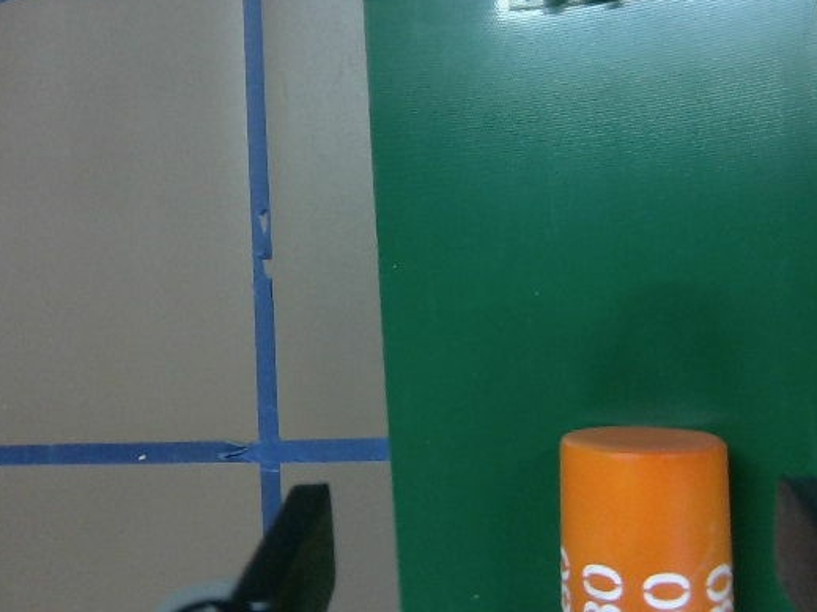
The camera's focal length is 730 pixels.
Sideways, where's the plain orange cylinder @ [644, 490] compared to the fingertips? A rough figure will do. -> right by 3 cm
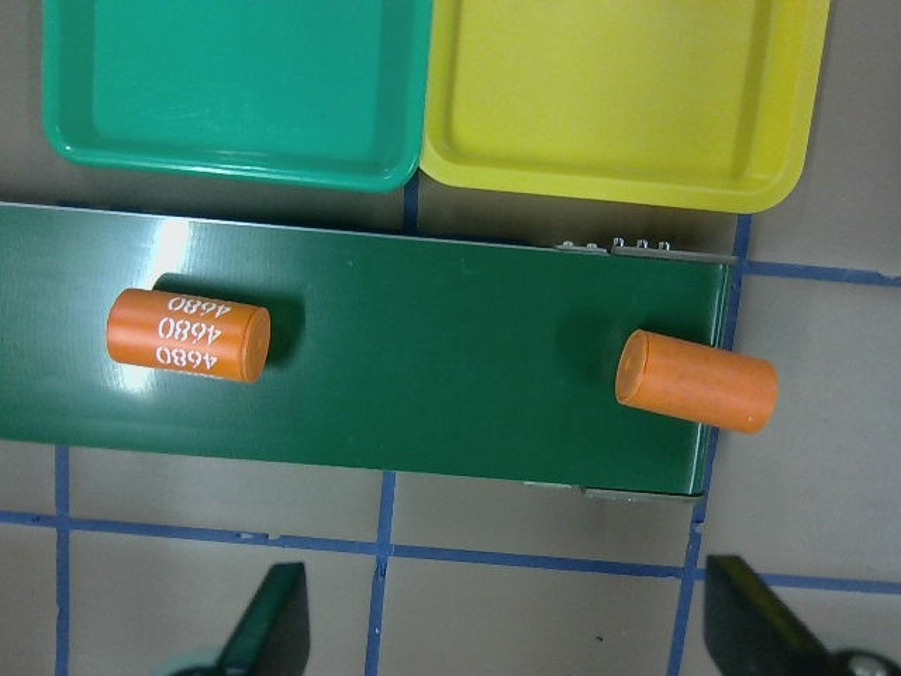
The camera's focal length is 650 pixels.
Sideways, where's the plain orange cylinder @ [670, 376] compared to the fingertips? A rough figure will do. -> right by 11 cm
